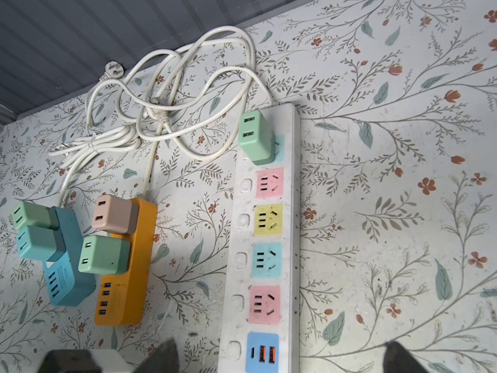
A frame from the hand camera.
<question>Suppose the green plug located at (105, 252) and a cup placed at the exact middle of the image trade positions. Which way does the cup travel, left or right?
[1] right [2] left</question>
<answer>2</answer>
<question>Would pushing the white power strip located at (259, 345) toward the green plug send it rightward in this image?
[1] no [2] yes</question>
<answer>1</answer>
